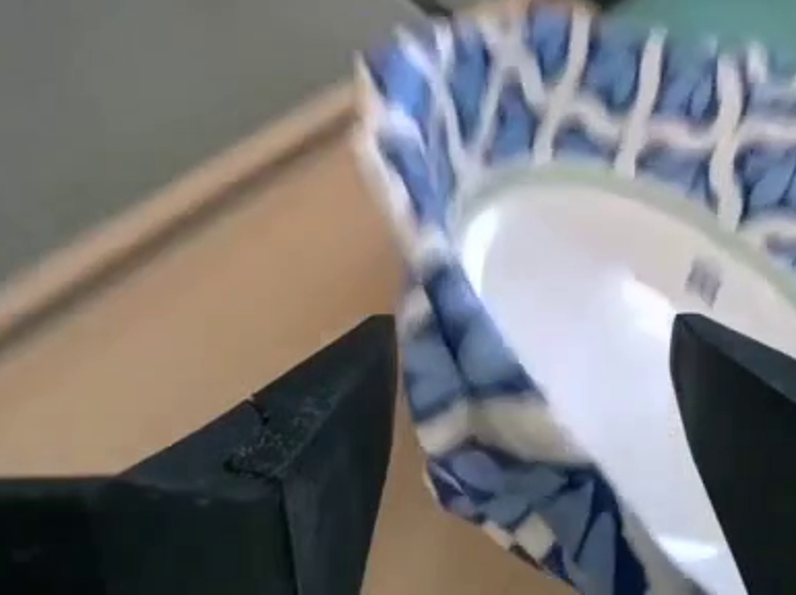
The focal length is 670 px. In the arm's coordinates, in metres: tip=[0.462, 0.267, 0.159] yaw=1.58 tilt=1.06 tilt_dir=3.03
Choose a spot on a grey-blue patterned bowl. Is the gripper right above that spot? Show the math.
Grey-blue patterned bowl: pixel (544, 108)
Going straight down, the gripper lands at: (497, 418)
Gap right in the image ≈ 0.019 m
Gap up in the image ≈ 0.109 m
Image right, in the arm's axes = (cos(yaw), sin(yaw)) = (cos(1.58), sin(1.58)) = (-0.009, 1.000)
Image up, in the arm's axes = (-sin(yaw), cos(yaw)) = (-1.000, -0.009)
Move = gap right * image right + gap up * image up = 0.019 * (-0.009, 1.000) + 0.109 * (-1.000, -0.009) = (-0.109, 0.018) m
Target = tip + move = (0.462, 0.267) + (-0.109, 0.018) = (0.353, 0.285) m
Length of the move = sqrt((-0.109)^2 + 0.018^2) = 0.110 m
Lined up (within 0.02 m)? 0.110 >= 0.02, so no
